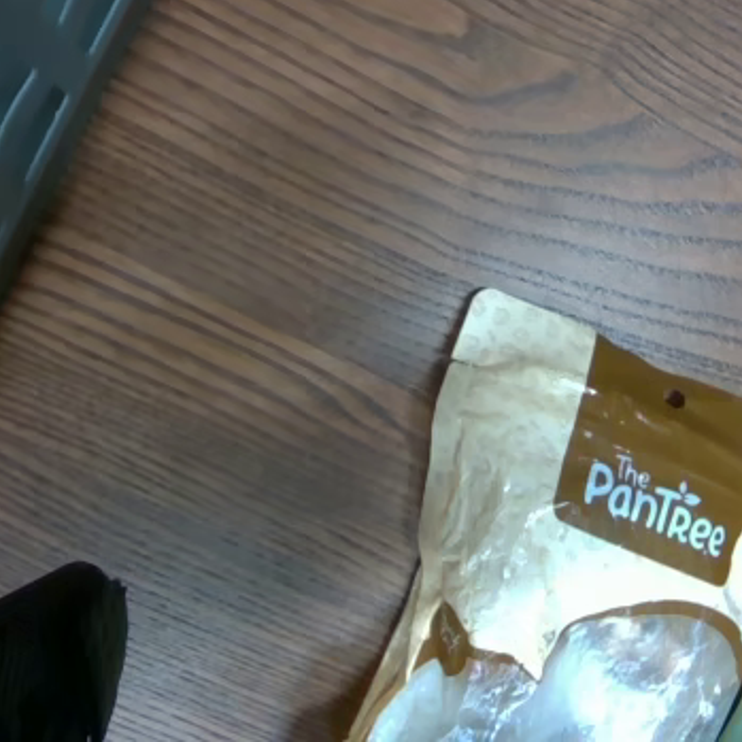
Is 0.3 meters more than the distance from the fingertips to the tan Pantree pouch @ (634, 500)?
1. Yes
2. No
1
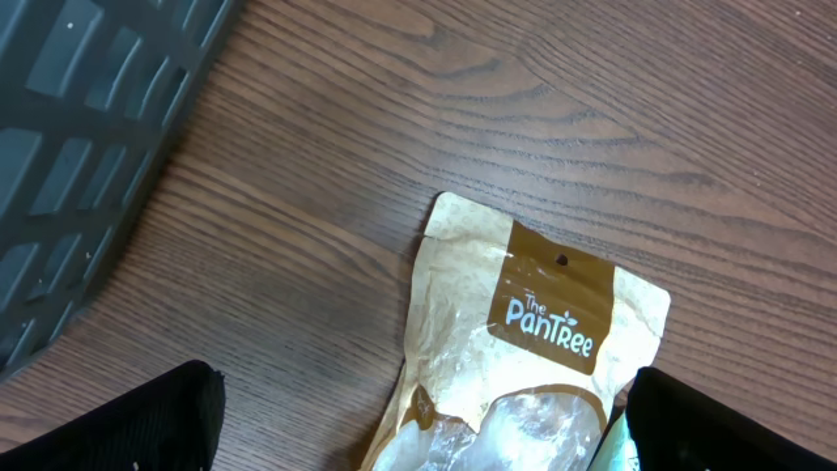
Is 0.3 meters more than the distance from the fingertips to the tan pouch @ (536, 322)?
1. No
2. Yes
2
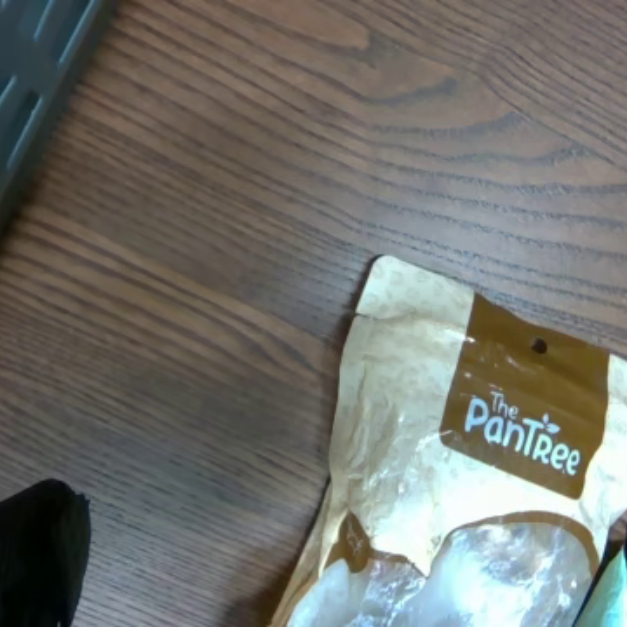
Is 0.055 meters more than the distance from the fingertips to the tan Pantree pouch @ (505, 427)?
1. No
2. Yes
1
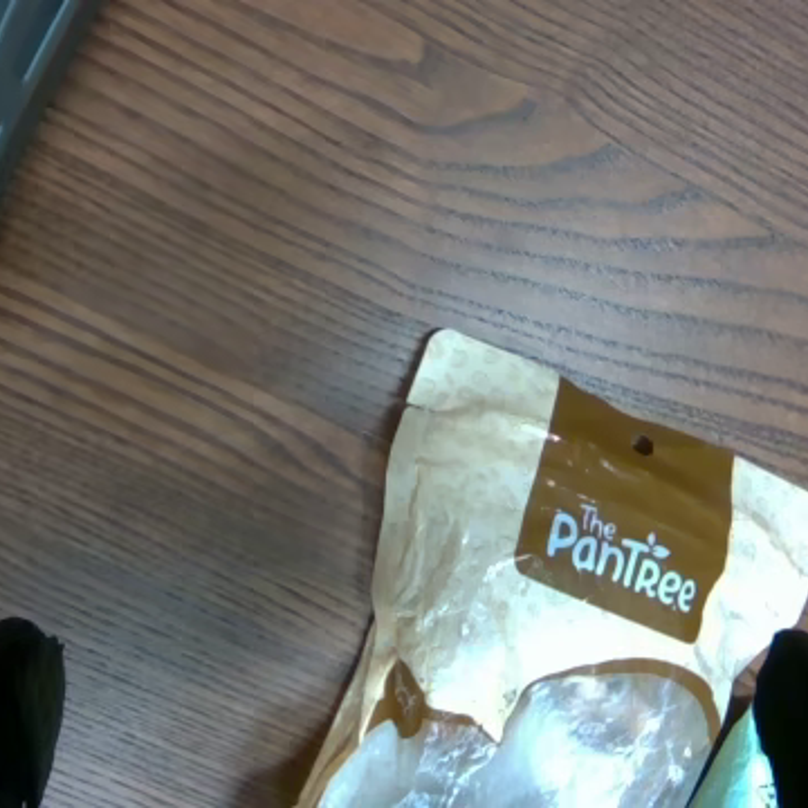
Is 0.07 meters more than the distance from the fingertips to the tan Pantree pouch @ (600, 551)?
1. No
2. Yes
1
